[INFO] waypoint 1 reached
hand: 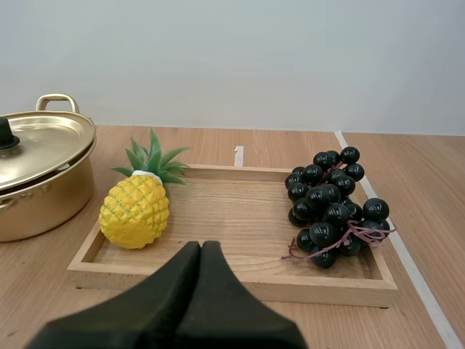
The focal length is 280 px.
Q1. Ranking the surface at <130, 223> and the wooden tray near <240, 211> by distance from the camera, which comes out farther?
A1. The wooden tray near <240, 211>

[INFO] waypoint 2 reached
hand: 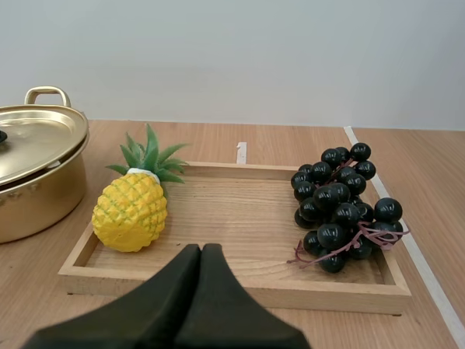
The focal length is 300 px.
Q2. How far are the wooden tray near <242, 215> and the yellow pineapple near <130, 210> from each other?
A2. 4.5 inches

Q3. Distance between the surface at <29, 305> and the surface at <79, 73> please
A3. 13.4 inches

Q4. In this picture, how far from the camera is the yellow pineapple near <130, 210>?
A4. 9.1 inches

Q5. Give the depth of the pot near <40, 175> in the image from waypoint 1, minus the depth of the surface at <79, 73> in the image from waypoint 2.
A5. -8.3 inches

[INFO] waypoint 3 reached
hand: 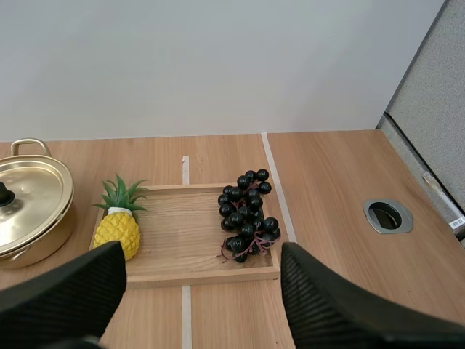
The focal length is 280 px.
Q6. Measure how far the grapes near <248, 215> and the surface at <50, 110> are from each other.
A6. 16.1 inches

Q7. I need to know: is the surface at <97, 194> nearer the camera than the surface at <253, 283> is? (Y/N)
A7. N

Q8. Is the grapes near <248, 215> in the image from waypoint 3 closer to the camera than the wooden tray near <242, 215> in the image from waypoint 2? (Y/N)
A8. N

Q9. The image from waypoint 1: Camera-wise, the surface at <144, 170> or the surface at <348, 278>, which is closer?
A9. The surface at <348, 278>

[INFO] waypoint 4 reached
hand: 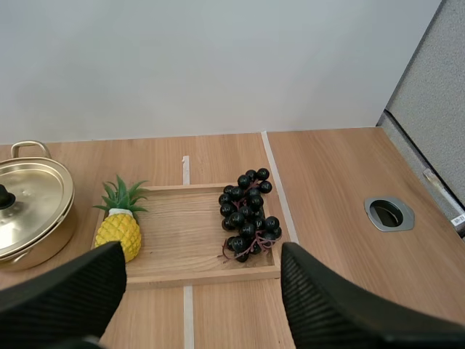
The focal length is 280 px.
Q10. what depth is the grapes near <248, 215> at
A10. 15.7 inches

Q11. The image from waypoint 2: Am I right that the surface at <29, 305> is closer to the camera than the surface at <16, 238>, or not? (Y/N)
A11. Y

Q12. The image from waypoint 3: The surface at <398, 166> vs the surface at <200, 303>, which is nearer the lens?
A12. The surface at <200, 303>

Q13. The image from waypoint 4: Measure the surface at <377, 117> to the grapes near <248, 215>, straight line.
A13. 15.8 inches

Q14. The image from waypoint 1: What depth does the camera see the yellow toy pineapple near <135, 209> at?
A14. 9.0 inches

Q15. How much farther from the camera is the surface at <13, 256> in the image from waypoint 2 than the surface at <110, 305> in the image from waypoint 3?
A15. 6.6 inches

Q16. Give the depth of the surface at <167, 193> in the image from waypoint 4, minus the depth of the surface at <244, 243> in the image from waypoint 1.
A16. 7.9 inches

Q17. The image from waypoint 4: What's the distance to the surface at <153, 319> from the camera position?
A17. 14.1 inches

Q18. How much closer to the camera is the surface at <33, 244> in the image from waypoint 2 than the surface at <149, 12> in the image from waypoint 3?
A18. 4.8 inches

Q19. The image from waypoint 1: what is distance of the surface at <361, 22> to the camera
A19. 15.1 inches

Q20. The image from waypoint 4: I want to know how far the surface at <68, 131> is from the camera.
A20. 21.4 inches

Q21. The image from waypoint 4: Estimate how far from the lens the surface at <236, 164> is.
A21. 21.2 inches

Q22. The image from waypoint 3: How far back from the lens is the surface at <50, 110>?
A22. 19.9 inches

